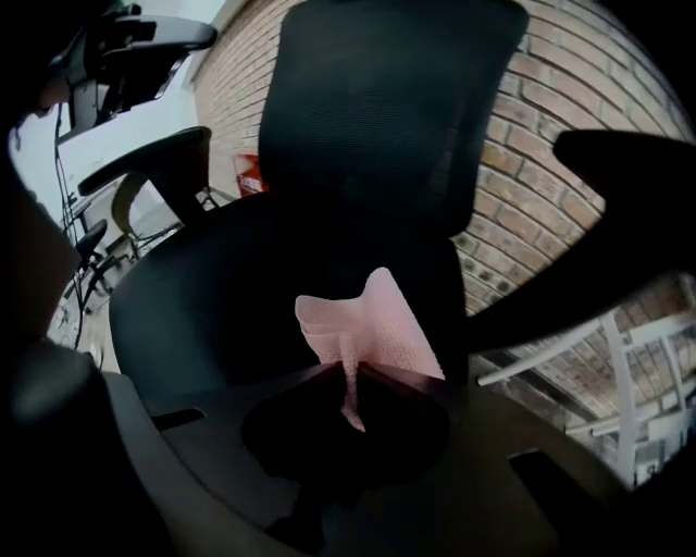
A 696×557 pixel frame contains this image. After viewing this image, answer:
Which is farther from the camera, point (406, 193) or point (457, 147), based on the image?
point (406, 193)

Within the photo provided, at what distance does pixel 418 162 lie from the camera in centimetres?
23.0

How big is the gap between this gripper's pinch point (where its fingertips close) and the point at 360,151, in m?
0.31

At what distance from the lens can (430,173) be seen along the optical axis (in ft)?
0.76

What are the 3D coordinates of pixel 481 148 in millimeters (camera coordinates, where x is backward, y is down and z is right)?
(-164, -190, 190)

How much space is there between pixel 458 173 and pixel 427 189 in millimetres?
58

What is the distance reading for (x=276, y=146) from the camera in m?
0.29

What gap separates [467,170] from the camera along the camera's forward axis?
19.9 cm

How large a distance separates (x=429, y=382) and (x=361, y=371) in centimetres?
4.4

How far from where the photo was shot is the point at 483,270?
0.42 m

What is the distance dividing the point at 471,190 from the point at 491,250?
263 mm

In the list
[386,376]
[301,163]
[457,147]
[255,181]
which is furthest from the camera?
[255,181]

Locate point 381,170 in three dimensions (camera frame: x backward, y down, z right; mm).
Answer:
(-261, -193, 53)

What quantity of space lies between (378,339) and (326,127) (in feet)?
1.18

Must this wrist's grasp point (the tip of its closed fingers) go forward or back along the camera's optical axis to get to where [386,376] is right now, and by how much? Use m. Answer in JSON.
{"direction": "back", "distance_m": 0.027}

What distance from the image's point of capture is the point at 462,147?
179mm

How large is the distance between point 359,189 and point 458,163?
181 millimetres

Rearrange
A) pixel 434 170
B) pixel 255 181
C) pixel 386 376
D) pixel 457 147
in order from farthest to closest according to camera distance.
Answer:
pixel 255 181, pixel 434 170, pixel 457 147, pixel 386 376

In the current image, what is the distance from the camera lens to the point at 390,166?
0.25 meters

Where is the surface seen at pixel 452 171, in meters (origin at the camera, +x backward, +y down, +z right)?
(-0.210, -0.170, 0.162)

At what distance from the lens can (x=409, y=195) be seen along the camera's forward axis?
0.27 m

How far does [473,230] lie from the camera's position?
0.38 m

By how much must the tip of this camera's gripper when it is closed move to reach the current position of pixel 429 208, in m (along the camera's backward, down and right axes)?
(-0.159, -0.177, 0.146)

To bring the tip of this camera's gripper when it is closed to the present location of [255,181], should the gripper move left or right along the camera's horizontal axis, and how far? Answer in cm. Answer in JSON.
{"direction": "left", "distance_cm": 37.1}

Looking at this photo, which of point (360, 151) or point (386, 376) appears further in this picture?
point (360, 151)

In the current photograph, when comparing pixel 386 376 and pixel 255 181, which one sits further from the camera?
pixel 255 181
